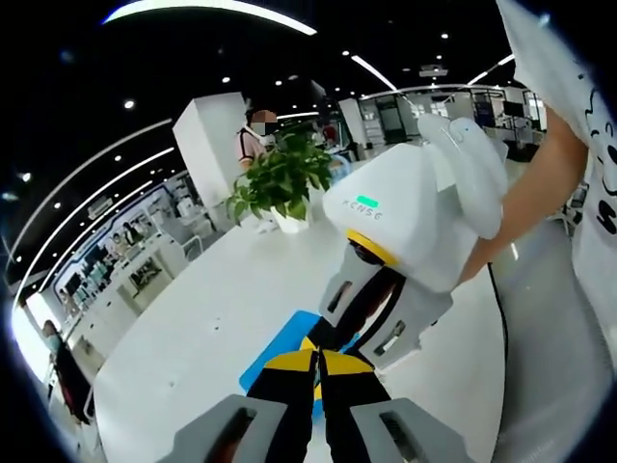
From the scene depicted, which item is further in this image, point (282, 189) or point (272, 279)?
point (282, 189)

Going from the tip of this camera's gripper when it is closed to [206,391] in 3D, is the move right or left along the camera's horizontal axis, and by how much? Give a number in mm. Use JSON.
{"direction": "left", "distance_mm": 229}

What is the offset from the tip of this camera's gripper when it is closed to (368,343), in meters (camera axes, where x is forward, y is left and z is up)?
(0.007, -0.030, -0.005)

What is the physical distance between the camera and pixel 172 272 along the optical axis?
2188 mm

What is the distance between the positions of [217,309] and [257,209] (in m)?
0.38

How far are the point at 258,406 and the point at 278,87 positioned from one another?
4756 millimetres

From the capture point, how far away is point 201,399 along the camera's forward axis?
0.27m

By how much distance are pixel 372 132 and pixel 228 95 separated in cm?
394.6

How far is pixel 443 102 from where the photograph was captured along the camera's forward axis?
3.58 metres

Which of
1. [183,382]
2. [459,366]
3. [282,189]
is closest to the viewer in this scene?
[459,366]

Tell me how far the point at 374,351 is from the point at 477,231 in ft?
0.32

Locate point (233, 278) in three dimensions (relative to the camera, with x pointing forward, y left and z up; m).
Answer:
(0.627, 0.280, -0.097)

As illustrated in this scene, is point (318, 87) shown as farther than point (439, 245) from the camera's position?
Yes

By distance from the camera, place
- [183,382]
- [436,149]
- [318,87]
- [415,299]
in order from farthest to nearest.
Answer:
[318,87] → [183,382] → [415,299] → [436,149]

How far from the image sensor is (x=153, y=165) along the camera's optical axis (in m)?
3.29

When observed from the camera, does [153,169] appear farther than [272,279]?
Yes

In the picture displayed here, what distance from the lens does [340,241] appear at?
1.965 ft

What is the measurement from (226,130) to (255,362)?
3.26 metres

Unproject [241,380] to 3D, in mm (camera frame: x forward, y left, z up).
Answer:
(245, 116, -199)

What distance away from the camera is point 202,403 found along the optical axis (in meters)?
0.26

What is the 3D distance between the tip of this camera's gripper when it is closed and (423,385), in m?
0.21

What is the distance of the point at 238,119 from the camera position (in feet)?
8.59

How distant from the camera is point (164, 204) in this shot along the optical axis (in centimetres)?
370.6

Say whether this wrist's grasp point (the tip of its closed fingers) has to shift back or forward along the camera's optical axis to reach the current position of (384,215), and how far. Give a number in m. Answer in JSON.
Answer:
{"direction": "back", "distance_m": 0.043}

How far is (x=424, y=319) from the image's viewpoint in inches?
4.15

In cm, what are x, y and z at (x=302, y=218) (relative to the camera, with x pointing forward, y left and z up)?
(65.7, 5.3, 10.0)

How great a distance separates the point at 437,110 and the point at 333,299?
20.161ft
